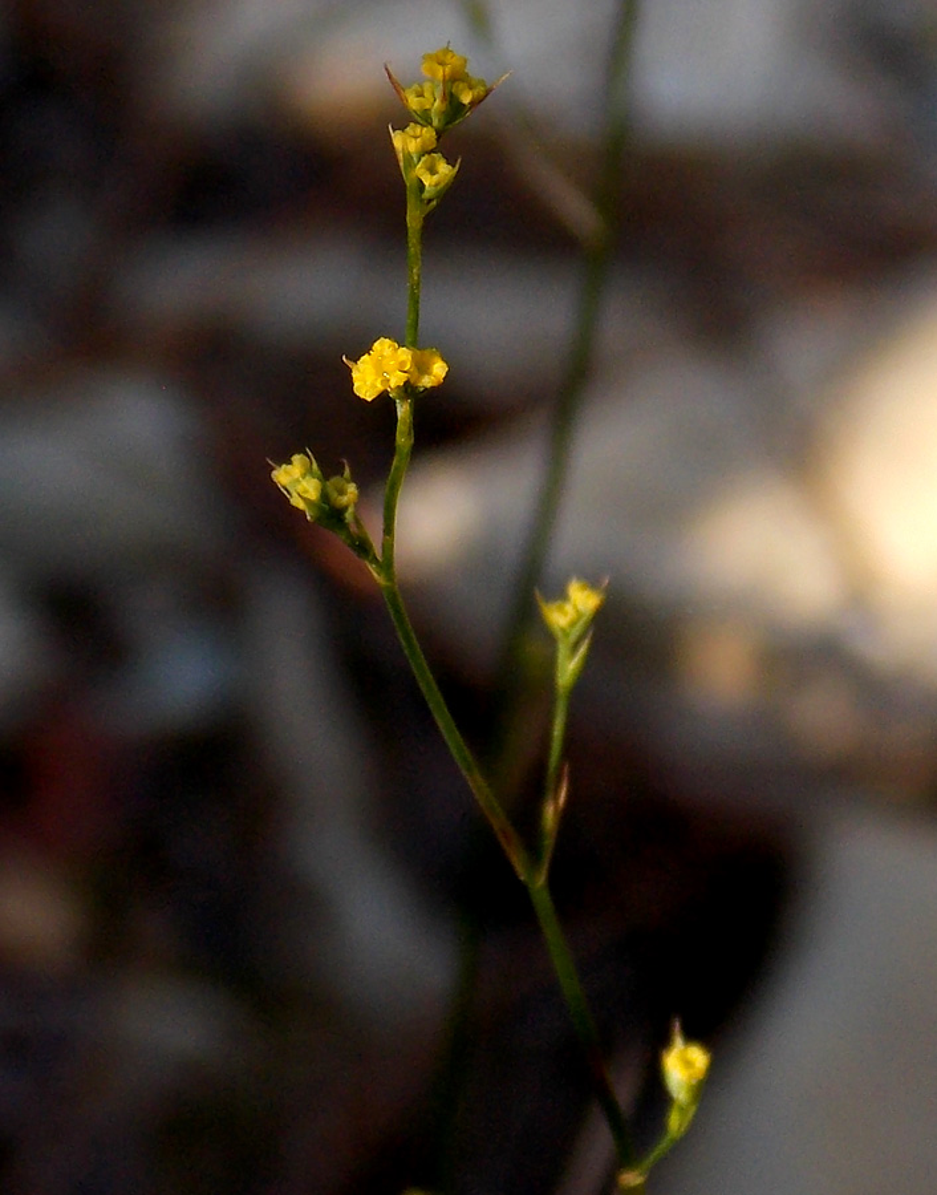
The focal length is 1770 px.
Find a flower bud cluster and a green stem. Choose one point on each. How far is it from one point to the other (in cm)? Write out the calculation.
Flower bud cluster: at (434, 121), depth: about 9.6 cm
Green stem: at (421, 663), depth: about 9.2 cm
Gap across the image: about 2.9 cm
Depth gap = 9.6 - 9.2 = 0.4 cm
Distance = sqrt(gap across the image^2 + depth gap^2) = sqrt(2.9^2 + 0.4^2) = 2.9 cm
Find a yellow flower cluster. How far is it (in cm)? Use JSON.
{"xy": [443, 90], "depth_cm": 9.5}
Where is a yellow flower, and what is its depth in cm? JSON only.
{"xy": [394, 369], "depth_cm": 9.2}
